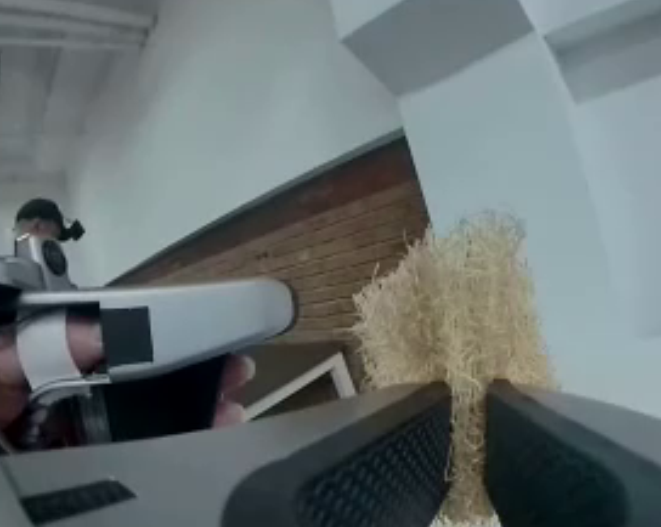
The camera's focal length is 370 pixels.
- How far is the point at (263, 125) from where the picture was taken?
[A] 149.5 inches
[B] 50.3 inches
[C] 257.7 inches
[D] 86.7 inches
- B
- Pick the farther one: the point at (470, 292) or the point at (181, 52).
[A] the point at (470, 292)
[B] the point at (181, 52)
- B
- Looking at this photo, is the scrubber located at (450, 304) farther from the camera than the point at (606, 302)?
[A] Yes
[B] No
- B
